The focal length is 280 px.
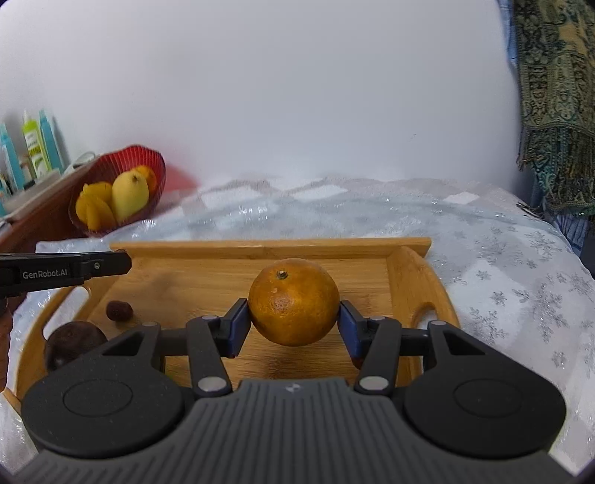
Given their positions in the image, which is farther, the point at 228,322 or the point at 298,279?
the point at 298,279

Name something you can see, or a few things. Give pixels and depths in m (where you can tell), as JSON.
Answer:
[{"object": "orange mandarin", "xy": [294, 302], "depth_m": 0.124}, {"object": "dark round fruit", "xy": [73, 344], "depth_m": 0.148}, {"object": "tray", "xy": [268, 248], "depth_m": 0.271}, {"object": "wooden shelf", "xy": [45, 209]}]

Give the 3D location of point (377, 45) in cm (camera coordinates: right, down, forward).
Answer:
(14.5, -34.0, 38.6)

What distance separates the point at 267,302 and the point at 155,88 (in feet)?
1.882

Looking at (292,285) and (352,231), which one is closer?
(292,285)

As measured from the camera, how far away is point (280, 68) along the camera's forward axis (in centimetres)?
43.8

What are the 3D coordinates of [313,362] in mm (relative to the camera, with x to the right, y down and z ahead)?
(13, 85, 176)

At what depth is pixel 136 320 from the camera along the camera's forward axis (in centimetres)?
22.6

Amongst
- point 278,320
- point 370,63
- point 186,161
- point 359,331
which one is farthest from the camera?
point 186,161

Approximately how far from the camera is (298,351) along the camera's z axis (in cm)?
18.5

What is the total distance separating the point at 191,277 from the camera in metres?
0.268

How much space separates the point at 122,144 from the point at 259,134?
35.8cm

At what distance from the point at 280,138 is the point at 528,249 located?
0.461 m

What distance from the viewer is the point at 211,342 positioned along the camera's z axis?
78 mm

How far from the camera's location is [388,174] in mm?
522

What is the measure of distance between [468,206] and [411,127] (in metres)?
0.200

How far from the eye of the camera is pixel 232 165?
563mm

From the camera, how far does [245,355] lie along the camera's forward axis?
0.188 metres
